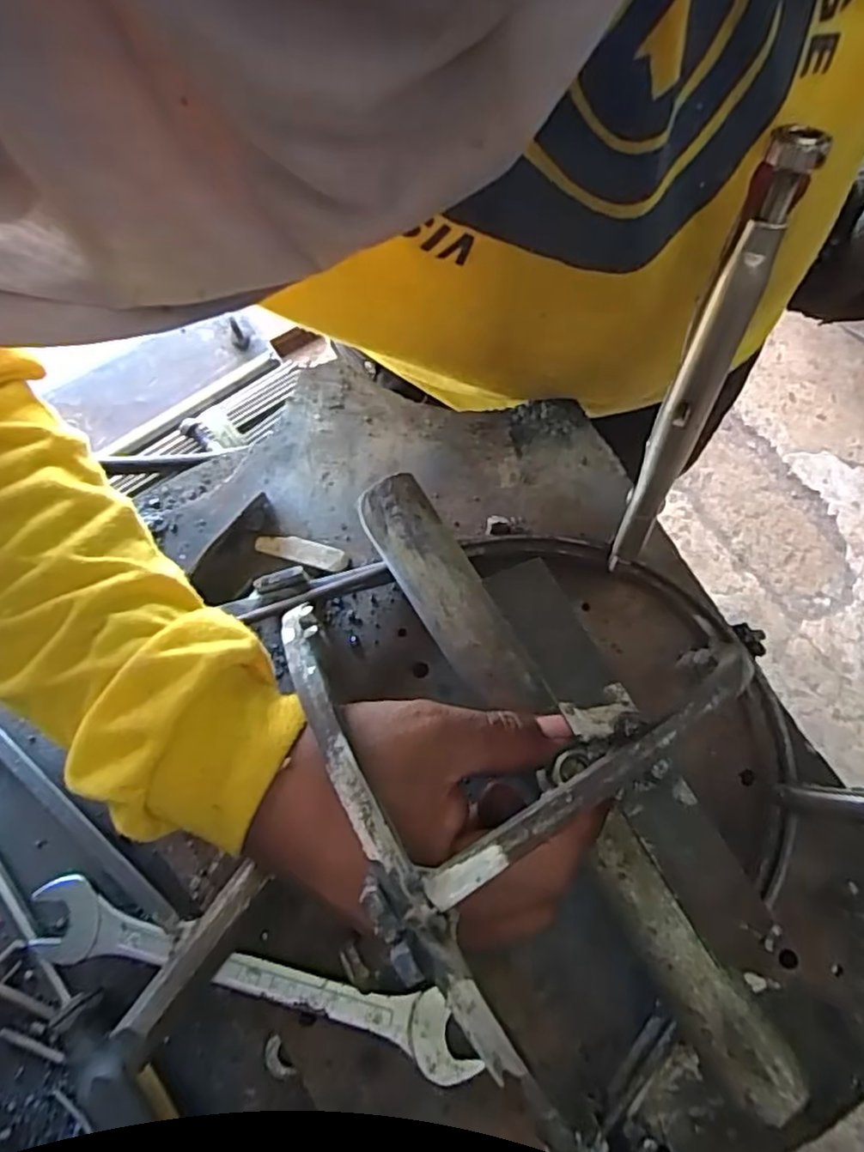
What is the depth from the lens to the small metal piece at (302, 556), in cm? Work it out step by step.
Edges: (255, 540), (349, 564)
Actual size parallel to the image plane ≈ 4.9 cm
Apparent size = √((349 − 255)² + (564 − 540)²) = 97 px
Focal length ≈ 680 px
Depth = focal length × actual size / apparent size = 680 × 4.9 / 97 = 34.4 cm
